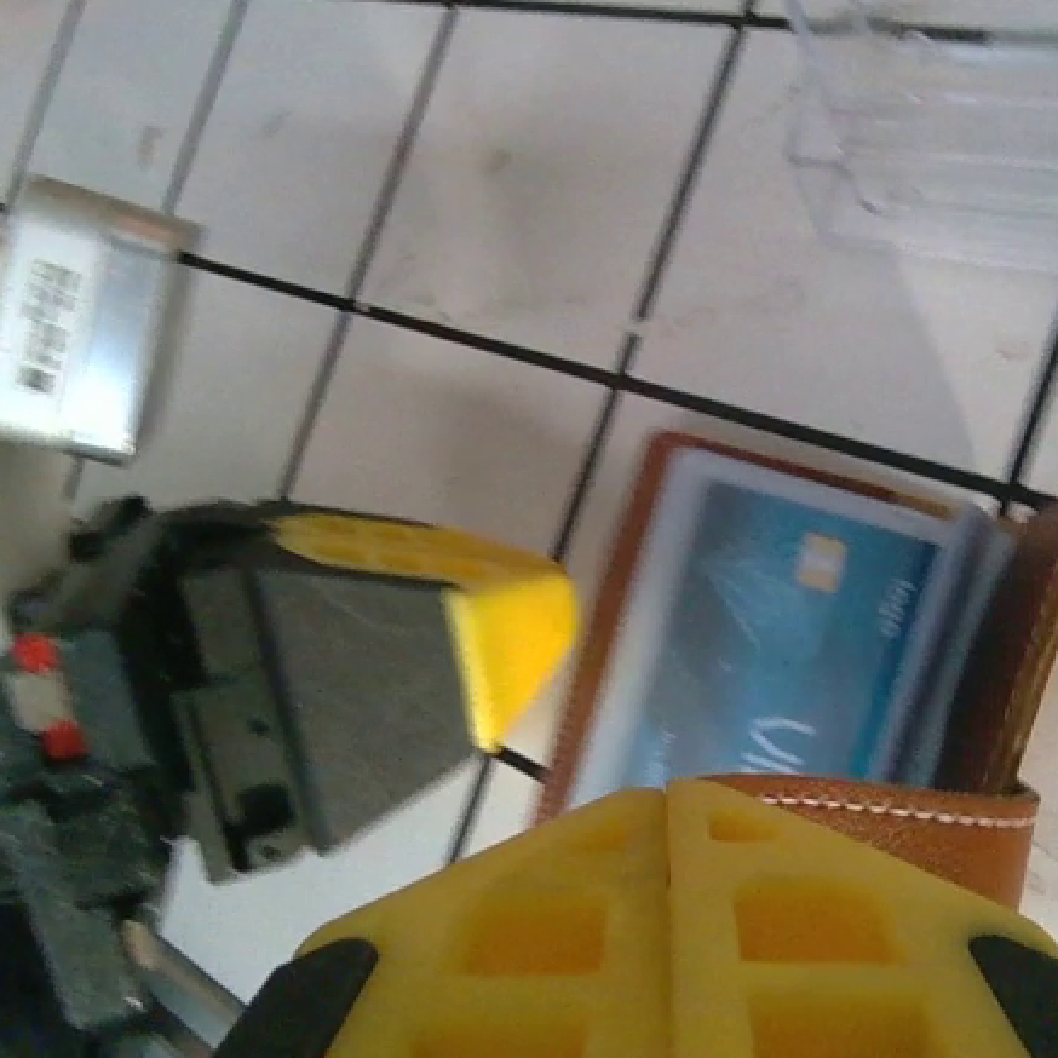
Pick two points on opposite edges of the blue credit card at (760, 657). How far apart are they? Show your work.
Real size ≈ 5.1 cm
Endpoints: (665, 631), (891, 695)
Size in the image = √((891 − 665)² + (695 − 631)²) = 235 px
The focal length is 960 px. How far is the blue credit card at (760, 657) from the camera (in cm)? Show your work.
Depth = focal length × real size / size in the image = 960 × 5.1 / 235 = 20.8 cm
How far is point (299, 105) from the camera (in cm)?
31.6
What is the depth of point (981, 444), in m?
0.205
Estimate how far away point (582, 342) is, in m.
0.253
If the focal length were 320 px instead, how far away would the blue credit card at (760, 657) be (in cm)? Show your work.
Depth = focal length × real size / size in the image = 320 × 5.1 / 235 = 6.9 cm
